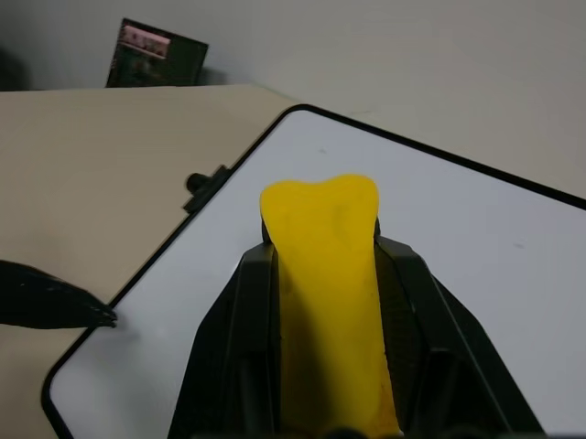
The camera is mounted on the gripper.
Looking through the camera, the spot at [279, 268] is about 9 cm away.
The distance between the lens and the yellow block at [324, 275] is 9 cm.
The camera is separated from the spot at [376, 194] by 11 cm.
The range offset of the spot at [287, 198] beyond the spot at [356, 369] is 2 cm.
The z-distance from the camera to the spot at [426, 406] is 7 cm.
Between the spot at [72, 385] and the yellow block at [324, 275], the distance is 10 cm.
